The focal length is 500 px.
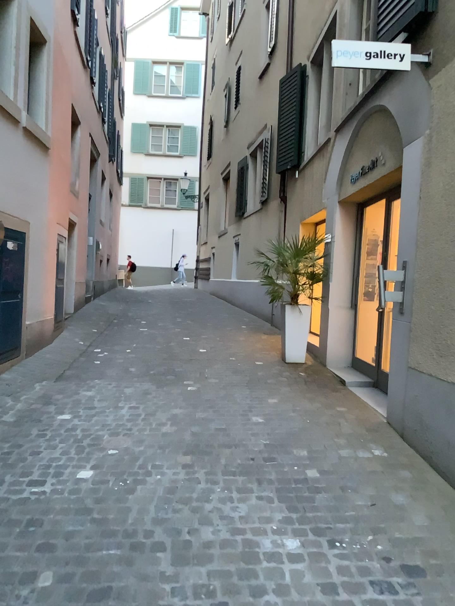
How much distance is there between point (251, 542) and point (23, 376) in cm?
325

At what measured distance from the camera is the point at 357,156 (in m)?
4.93

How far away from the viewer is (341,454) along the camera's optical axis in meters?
3.29

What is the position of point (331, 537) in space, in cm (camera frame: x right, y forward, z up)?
(49, 234, -112)

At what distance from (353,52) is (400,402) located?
2556 mm

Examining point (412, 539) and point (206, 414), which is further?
point (206, 414)

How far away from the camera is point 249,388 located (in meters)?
4.73

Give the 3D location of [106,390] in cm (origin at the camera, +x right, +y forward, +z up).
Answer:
(-107, 449, -84)

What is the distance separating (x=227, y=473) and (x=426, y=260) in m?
1.98

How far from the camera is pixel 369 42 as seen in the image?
12.0 ft

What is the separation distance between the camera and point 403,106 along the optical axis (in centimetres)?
413

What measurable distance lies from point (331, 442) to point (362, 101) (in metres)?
3.06

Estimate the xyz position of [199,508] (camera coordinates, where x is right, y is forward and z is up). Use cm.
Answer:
(-14, 255, -108)

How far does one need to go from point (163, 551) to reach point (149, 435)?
1329mm

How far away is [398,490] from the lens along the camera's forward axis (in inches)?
112

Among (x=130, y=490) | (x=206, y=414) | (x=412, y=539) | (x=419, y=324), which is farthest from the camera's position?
(x=206, y=414)

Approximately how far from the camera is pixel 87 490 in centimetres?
269

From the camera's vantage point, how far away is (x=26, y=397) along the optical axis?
13.8 ft

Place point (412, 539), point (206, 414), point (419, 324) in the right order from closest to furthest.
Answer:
1. point (412, 539)
2. point (419, 324)
3. point (206, 414)

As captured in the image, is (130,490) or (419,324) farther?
(419,324)

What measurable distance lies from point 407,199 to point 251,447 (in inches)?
84.0

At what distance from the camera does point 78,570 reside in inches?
80.3

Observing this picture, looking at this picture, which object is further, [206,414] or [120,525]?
[206,414]
